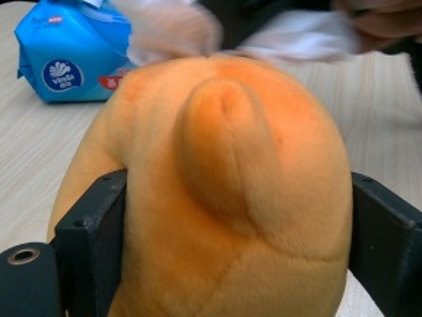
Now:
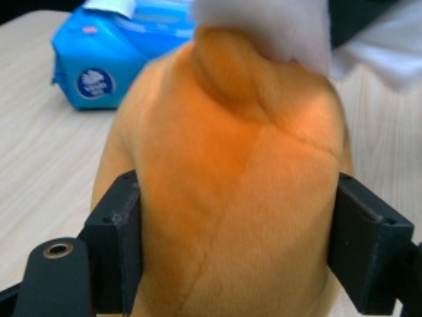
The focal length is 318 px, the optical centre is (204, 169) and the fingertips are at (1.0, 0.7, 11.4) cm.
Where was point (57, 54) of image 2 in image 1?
[21, 45]
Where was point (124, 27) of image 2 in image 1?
[91, 16]
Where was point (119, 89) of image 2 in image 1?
[87, 82]
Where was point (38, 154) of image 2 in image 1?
[4, 149]
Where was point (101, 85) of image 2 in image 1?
[69, 77]
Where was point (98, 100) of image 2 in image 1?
[67, 92]
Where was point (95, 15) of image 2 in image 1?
[61, 4]
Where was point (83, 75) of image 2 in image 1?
[50, 67]
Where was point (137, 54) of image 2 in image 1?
[105, 45]
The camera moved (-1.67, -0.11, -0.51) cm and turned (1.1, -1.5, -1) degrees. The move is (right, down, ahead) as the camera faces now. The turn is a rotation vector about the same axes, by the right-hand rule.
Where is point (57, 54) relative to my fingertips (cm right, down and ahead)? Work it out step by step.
Same point in image 1: (21, 45)
Lens distortion: small
Without the rotation = (21, 45) rotated by (-1.1, 1.5, 1) degrees = (35, 51)
Disparity in x = 35 - 57 = -22 px
Pixels from centre = 35 - 204 = -169 px
Depth = (focal length * move right - pixels from centre * move ahead) / disparity = (318 * (-1.67) - (-169) * (-0.51)) / (-22) = (-531.06 - 86.19) / (-22) = -617.25 / (-22) = 28.1 cm
Right of the camera = (x - centre x) * depth / focal length = (57 - 204) * 28.1 / 318 = -13.0 cm
Down from the camera = (y - centre y) * depth / focal length = (54 - 169) * 28.1 / 318 = -10.2 cm
Offset = (right, down, depth) - fingertips = (-13.0, -10.2, 28.1) - (1.0, 0.7, 11.4) = (-14.0, -10.9, 16.7) cm
If I closed now, would that point be between the fingertips? no
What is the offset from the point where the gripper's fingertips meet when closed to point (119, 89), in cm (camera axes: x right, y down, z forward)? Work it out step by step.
Same point in image 1: (87, 82)
Lens distortion: small
Without the rotation = (87, 82) rotated by (-1.1, 1.5, 1) degrees = (98, 87)
Disparity in x = 98 - 119 = -21 px
Pixels from centre = 98 - 204 = -106 px
Depth = (focal length * move right - pixels from centre * move ahead) / disparity = (318 * (-1.67) - (-106) * (-0.51)) / (-21) = (-531.06 - 54.06) / (-21) = -585.12 / (-21) = 27.9 cm
Right of the camera = (x - centre x) * depth / focal length = (119 - 204) * 27.9 / 318 = -7.5 cm
Down from the camera = (y - centre y) * depth / focal length = (89 - 169) * 27.9 / 318 = -7.0 cm
Offset = (right, down, depth) - fingertips = (-7.5, -7.0, 27.9) - (1.0, 0.7, 11.4) = (-8.5, -7.7, 16.5) cm
If I closed now, would that point be between the fingertips? no
